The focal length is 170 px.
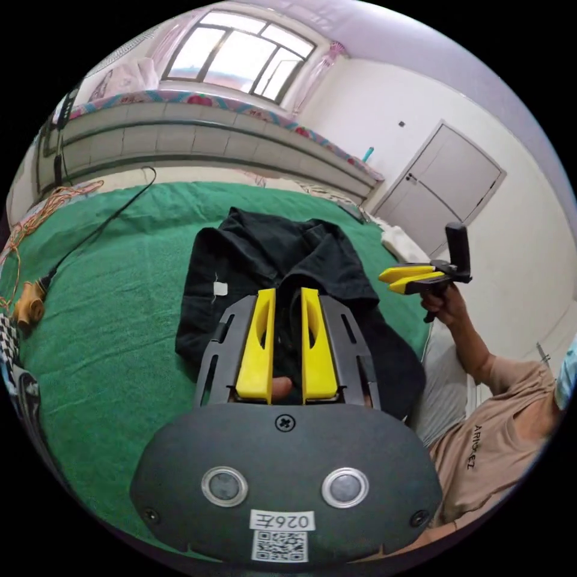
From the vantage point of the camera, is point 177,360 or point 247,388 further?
point 177,360

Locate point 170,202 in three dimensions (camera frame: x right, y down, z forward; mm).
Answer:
(-290, -220, 308)

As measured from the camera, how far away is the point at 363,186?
6.698 feet

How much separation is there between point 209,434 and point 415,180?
297.0 centimetres

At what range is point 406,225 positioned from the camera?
206.3cm

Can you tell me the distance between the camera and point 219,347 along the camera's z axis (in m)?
0.077

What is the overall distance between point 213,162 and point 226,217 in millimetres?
976

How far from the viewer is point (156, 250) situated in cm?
23.9

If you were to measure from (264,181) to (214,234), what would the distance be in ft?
1.782

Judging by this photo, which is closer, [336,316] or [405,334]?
[336,316]

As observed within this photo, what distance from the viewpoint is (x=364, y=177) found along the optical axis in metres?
1.890

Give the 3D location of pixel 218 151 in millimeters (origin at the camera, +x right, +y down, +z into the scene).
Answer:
(-498, -968, 844)

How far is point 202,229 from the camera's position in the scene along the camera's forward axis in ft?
0.815

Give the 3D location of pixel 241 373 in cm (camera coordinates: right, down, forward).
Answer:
(-2.2, 3.5, 6.8)

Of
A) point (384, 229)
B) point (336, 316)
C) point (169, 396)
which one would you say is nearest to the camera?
point (336, 316)

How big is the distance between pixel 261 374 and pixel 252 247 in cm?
29.1

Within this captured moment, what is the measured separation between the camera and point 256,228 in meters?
0.352

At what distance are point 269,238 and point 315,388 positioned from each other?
32.5 centimetres

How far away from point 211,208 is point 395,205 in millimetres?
2701

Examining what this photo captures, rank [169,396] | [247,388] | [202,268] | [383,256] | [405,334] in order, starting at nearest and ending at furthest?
[247,388] < [169,396] < [202,268] < [405,334] < [383,256]

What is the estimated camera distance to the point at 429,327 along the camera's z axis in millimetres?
518

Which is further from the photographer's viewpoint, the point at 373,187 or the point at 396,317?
the point at 373,187

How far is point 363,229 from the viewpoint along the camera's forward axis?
0.801m
